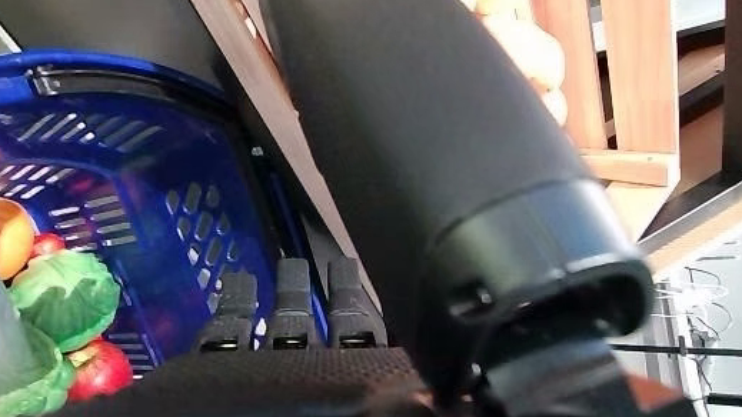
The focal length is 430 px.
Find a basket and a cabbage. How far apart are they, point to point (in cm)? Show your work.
Basket: pixel (125, 154), depth ~ 38.0 cm
Cabbage: pixel (67, 293), depth ~ 40.6 cm
Difference across the image ~ 14.1 cm
Depth difference = 40.6 - 38.0 = 2.6 cm
Total distance = sqrt(difference across the image**2 + depth difference**2) = sqrt(14.1**2 + 2.6**2) = 14.3 cm
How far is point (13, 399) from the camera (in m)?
0.37
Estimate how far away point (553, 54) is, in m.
0.45
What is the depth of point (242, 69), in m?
0.28
